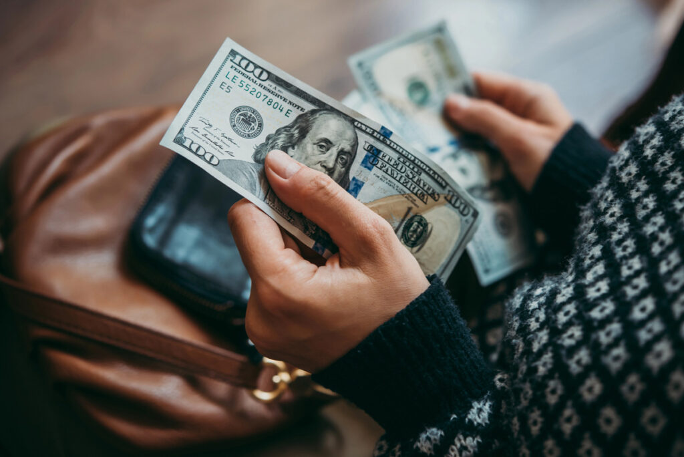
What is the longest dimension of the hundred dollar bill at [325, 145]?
6.0 inches
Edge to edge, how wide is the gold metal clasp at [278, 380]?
1.1 inches
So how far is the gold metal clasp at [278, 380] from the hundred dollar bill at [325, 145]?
4.9 inches
